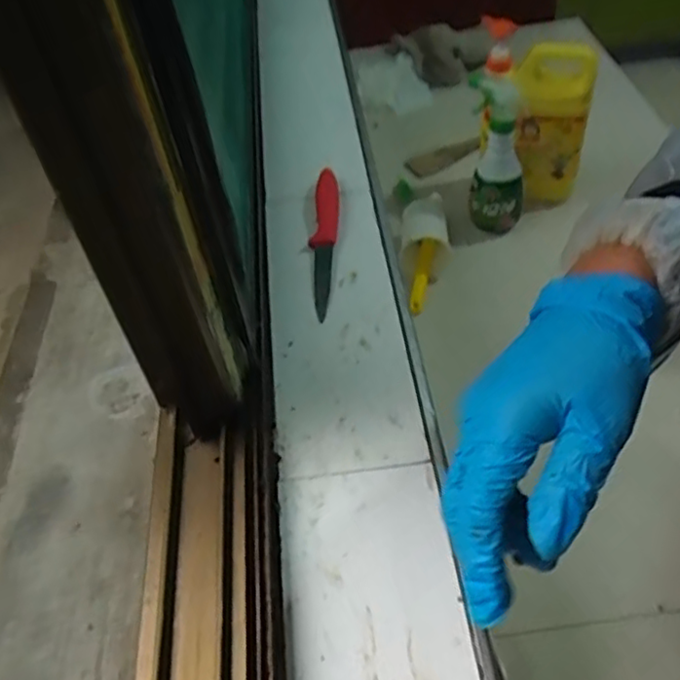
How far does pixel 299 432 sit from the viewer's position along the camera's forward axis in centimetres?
47.1

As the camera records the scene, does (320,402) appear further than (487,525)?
Yes

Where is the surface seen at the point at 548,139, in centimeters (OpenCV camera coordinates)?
(31.4, -30.1, 102.9)

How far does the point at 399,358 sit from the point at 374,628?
7.92 inches

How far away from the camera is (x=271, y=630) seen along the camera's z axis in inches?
14.47

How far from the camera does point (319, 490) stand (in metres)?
0.440

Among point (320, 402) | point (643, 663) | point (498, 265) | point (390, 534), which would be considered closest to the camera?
point (390, 534)

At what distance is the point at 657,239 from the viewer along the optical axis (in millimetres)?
315

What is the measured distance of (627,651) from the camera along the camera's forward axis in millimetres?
622

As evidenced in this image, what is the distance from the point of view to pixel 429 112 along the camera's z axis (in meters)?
1.462

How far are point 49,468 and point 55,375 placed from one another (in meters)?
0.095

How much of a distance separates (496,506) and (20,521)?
0.321 meters

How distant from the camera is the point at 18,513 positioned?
0.451 metres

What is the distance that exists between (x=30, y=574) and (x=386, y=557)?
21.9 centimetres

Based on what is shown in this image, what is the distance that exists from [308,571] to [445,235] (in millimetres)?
726

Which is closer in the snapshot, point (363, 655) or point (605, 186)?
point (363, 655)

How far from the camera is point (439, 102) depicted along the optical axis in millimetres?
1477

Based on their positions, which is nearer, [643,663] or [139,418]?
[139,418]

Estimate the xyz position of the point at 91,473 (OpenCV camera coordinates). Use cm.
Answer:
(-17.2, 9.3, 47.3)

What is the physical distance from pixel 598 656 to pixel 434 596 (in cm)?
32.4

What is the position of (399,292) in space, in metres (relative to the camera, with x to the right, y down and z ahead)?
(0.049, -0.039, 0.564)

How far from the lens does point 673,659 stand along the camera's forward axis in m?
0.616

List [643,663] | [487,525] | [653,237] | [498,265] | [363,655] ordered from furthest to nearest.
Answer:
[498,265] → [643,663] → [363,655] → [653,237] → [487,525]
